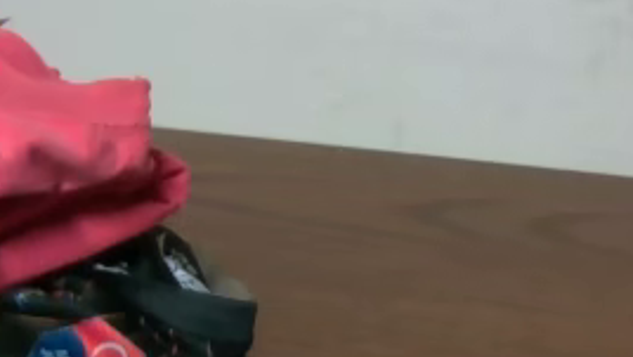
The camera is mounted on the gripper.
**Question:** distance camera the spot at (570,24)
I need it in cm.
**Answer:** approximately 54.6 centimeters

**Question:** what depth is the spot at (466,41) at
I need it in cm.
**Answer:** approximately 57.0 centimeters

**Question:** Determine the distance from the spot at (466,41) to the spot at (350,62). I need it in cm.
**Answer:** approximately 8.9 centimeters

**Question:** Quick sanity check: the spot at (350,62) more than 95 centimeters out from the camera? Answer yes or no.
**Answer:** no

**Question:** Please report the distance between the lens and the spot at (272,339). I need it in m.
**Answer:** approximately 0.404 meters

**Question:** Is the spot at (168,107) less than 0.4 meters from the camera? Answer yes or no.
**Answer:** no

